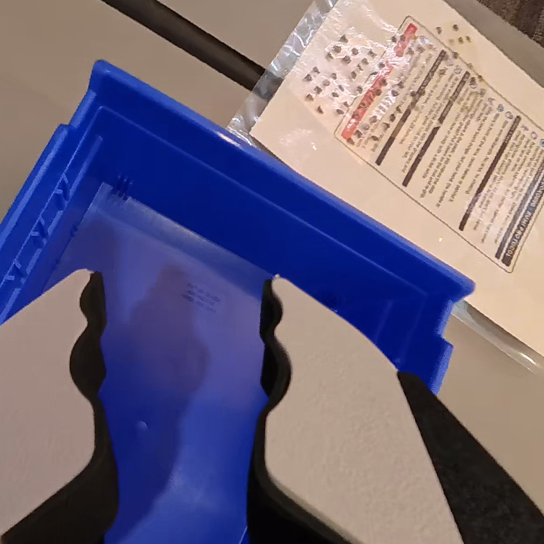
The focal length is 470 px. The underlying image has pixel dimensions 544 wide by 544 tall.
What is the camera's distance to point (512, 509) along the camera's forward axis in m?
0.072

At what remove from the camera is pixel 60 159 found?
200 mm

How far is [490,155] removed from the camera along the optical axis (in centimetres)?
42.5

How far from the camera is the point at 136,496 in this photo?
26.5 centimetres

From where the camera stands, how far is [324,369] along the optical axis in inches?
3.70

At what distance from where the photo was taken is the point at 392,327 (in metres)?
0.287

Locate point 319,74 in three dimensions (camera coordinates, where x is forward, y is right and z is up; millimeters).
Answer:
(374, 29, 143)

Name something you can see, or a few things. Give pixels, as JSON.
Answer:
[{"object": "clear sleeve", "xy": [430, 146]}]

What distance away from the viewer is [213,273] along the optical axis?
1.022 ft

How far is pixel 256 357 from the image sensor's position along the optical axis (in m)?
0.314
